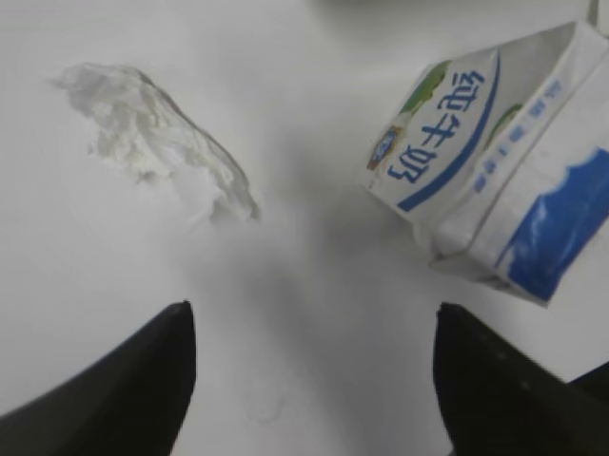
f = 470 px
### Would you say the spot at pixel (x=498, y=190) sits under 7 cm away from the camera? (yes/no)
no

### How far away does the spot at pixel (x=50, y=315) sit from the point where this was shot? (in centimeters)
approx. 22.3 cm

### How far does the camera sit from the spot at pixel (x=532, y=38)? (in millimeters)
approx. 143 mm

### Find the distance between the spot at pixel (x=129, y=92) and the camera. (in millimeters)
approx. 189 mm

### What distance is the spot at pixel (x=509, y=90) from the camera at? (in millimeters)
approx. 136 mm

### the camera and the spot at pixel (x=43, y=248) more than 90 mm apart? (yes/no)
yes

